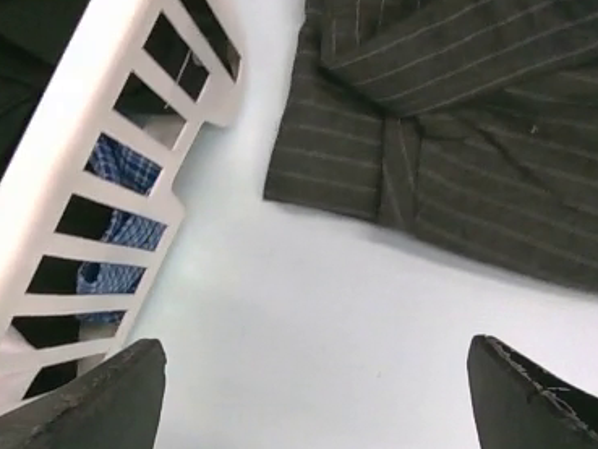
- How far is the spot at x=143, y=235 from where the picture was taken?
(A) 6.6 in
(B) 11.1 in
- (B) 11.1 in
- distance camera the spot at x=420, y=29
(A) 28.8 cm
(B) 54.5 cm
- (A) 28.8 cm
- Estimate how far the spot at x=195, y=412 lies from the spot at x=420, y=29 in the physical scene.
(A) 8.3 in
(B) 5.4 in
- (A) 8.3 in
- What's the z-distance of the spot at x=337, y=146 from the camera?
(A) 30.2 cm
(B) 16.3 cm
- (A) 30.2 cm
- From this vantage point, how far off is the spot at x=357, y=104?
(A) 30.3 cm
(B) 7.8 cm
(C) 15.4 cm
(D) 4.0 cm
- (A) 30.3 cm
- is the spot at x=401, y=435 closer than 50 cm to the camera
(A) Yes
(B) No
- (A) Yes
